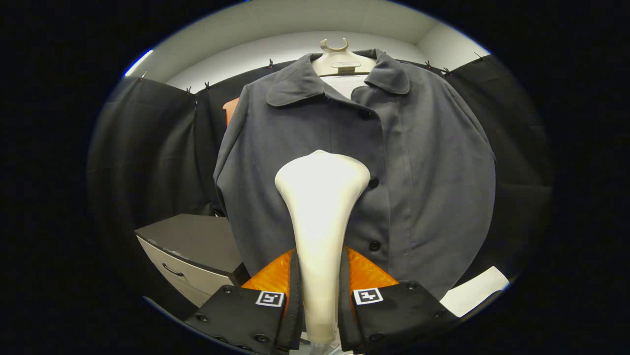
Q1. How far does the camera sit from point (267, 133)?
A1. Looks like 0.210 m.

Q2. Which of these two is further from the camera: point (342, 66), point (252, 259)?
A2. Point (342, 66), it's more distant.

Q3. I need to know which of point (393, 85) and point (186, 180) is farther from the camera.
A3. Point (186, 180) is the more distant one.

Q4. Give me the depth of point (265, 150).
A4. It's about 0.207 m away.

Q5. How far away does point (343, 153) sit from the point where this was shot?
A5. 0.190 m from the camera.

